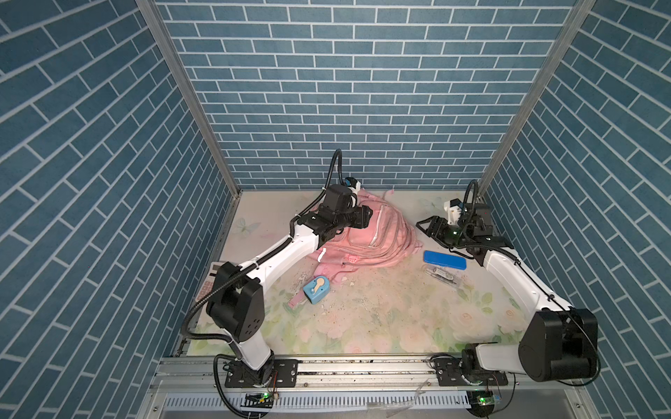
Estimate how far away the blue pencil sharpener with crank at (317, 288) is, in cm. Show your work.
Physical size: about 8.8 cm
Opposite edges: (306, 297), (328, 280)
Size in the image = sqrt((328 - 306)^2 + (297 - 280)^2) = 28 px
Focal length: about 260 px
Depth = focal length * physical size / size in the image = 260 * 8.8 / 28 = 81.7 cm
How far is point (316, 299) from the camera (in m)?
0.840
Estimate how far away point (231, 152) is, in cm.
111.1
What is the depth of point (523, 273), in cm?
51.7
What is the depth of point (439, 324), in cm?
85.0
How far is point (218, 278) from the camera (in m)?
0.466
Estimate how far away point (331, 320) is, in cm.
85.6
